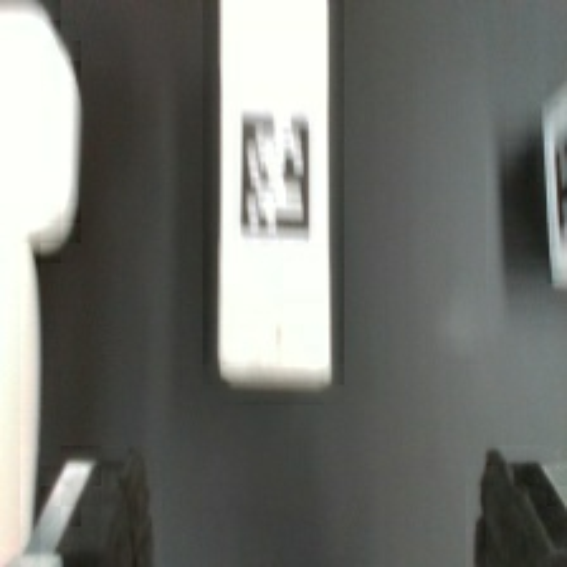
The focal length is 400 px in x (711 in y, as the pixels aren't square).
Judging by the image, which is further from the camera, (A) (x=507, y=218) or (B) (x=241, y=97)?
(A) (x=507, y=218)

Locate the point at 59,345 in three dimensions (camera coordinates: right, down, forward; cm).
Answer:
(-7.5, 1.2, 13.2)

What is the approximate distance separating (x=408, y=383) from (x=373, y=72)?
6.4cm

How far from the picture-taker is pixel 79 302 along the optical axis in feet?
0.439

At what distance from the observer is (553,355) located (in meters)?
0.144

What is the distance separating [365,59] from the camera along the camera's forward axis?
14.7 centimetres

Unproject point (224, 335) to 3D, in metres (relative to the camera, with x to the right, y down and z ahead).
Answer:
(-0.017, 0.008, 0.105)

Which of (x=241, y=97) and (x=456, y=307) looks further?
(x=456, y=307)

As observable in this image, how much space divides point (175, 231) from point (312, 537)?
7.4 cm

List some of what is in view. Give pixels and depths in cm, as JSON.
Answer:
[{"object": "long white tagged post", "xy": [274, 198], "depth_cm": 10.9}]

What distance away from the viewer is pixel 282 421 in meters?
0.136

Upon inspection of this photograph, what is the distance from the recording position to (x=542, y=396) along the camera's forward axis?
0.143 metres

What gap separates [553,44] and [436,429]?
3.74 inches

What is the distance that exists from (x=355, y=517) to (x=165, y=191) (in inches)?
3.55

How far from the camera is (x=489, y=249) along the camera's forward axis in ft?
0.477

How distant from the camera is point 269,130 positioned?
11.1 centimetres

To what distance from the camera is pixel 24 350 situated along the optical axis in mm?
122

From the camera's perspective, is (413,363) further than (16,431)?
Yes
